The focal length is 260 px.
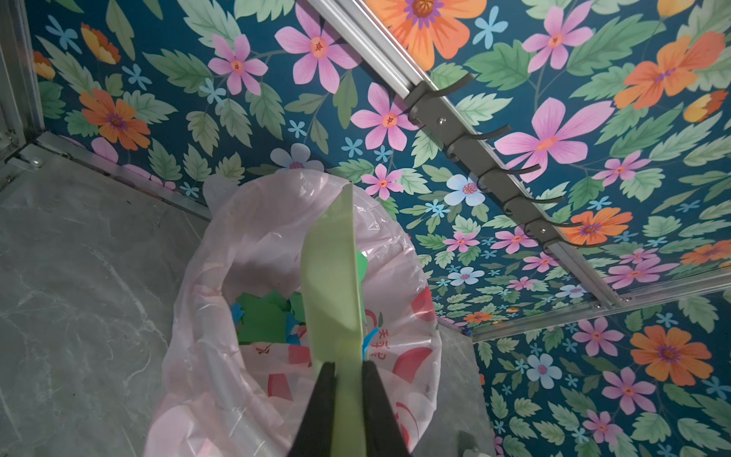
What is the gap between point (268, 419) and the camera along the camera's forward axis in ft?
0.526

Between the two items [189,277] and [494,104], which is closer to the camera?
[189,277]

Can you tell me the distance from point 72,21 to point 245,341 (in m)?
0.404

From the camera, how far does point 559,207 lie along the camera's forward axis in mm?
458

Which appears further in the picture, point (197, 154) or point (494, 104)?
point (197, 154)

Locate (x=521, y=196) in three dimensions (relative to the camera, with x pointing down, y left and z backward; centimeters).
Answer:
(-5.1, -26.3, -39.2)

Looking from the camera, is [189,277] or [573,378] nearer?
[189,277]

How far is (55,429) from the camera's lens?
0.891ft

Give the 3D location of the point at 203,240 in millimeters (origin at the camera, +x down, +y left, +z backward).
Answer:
(6, 105, -182)

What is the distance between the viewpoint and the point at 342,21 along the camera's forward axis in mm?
247

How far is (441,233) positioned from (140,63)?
54.0 centimetres

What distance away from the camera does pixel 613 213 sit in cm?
45.6

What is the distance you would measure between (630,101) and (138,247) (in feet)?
2.258

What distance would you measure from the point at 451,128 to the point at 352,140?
0.461ft

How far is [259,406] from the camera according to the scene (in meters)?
0.160

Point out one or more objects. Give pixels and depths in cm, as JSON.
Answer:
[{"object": "tilted dustpan", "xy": [332, 285], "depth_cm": 10.3}]

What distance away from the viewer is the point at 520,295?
71.8 cm

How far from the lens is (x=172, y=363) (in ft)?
0.538
